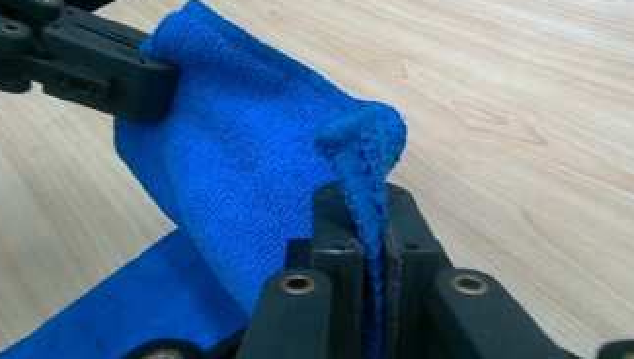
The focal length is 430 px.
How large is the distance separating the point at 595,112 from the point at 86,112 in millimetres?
340

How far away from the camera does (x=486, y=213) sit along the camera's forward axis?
21.0cm

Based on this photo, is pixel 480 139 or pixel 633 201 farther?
pixel 480 139

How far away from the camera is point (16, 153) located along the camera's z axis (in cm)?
29.6

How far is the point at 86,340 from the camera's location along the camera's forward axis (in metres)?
0.188

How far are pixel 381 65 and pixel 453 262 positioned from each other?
16.2 centimetres

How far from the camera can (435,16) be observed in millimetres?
334

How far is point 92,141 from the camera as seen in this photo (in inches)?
11.51

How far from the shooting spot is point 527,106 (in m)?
0.255

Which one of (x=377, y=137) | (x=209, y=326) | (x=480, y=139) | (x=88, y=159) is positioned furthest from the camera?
(x=88, y=159)

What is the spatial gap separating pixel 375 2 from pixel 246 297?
31.8 centimetres

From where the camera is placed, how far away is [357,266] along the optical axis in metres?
0.076

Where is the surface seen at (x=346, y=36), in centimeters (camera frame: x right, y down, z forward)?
(2.3, -11.2, 33.4)

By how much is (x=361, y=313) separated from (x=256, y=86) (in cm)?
7.5

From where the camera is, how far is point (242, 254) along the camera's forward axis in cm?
10.8

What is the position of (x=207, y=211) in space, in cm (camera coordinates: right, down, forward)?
(-3.1, 0.9, 11.9)

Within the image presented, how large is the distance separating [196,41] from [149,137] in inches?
1.45

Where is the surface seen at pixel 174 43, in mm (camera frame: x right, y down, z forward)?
(-46, -44, 139)

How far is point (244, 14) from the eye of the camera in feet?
1.241

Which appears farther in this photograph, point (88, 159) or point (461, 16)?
point (461, 16)

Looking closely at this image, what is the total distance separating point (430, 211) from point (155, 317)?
0.143 metres

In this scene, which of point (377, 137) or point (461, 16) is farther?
point (461, 16)

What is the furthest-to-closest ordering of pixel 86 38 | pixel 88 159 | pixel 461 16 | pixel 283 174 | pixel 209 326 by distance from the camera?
pixel 461 16 > pixel 88 159 > pixel 209 326 > pixel 86 38 > pixel 283 174
